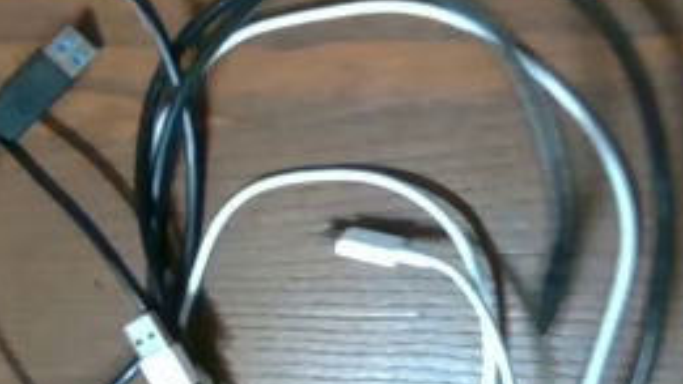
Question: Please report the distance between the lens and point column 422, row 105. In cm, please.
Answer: Looks like 23.1cm.

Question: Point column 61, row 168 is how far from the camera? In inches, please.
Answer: Maybe 10.7in.

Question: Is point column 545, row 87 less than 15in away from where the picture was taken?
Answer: Yes.

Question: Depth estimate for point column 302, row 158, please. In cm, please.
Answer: 24.4cm from the camera.

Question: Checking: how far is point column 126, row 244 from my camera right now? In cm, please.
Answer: That's 26.7cm.

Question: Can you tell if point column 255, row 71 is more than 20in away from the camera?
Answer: No.

